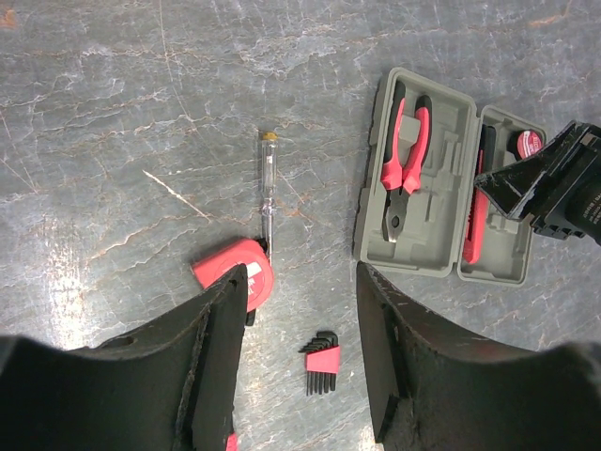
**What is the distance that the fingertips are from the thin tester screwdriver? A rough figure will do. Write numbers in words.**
Two hundred one millimetres.

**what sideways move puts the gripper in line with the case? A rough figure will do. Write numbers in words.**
Right: one hundred forty millimetres.

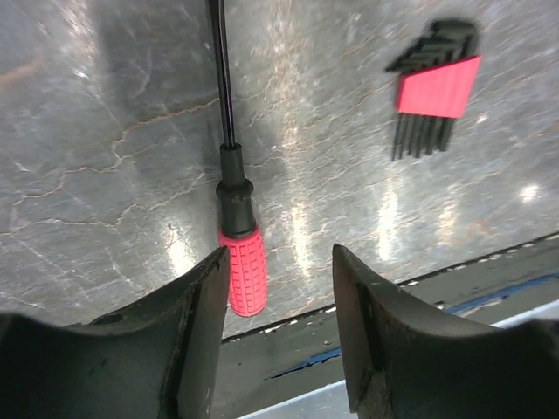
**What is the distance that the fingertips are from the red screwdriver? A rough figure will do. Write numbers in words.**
Twenty-two millimetres.

